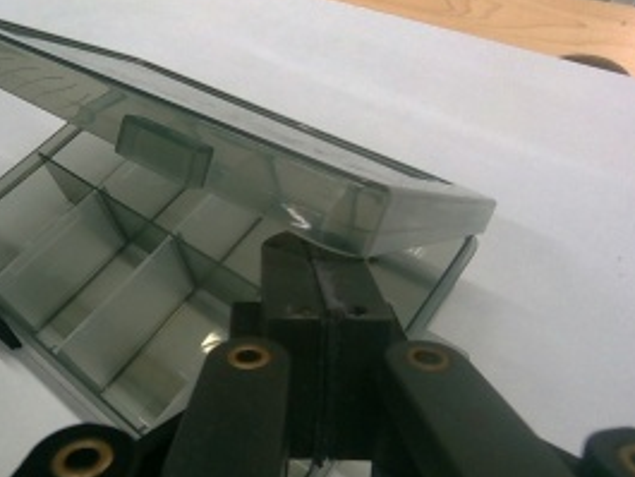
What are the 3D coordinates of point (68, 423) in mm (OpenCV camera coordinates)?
(-103, 76, 202)

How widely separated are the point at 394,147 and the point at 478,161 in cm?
4.2

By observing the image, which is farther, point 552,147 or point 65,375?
point 552,147

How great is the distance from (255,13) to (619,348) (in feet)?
1.006

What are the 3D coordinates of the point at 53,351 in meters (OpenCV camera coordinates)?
(-0.095, 0.040, 0.176)

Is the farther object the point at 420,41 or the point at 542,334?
the point at 420,41

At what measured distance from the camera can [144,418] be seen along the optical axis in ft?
0.659

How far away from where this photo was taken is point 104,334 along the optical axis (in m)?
0.192

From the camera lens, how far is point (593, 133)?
280 mm

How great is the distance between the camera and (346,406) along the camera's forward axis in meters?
0.082

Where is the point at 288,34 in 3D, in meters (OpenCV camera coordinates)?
(-0.020, -0.137, 0.354)

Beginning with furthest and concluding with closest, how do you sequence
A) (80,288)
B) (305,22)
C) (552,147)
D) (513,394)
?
(305,22), (552,147), (80,288), (513,394)

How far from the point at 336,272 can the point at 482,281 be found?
0.152 metres

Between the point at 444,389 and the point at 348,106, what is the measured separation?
0.255 meters

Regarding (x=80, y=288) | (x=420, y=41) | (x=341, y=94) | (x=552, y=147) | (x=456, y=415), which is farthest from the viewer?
(x=420, y=41)

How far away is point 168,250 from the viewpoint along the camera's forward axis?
0.205m

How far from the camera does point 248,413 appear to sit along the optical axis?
0.061m

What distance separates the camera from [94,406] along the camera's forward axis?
0.673 ft

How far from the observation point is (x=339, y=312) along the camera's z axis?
0.081 metres

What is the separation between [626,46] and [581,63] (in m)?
0.032

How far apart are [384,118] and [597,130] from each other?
106 millimetres

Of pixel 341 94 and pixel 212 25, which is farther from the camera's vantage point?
pixel 212 25

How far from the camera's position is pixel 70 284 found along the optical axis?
23.2 centimetres
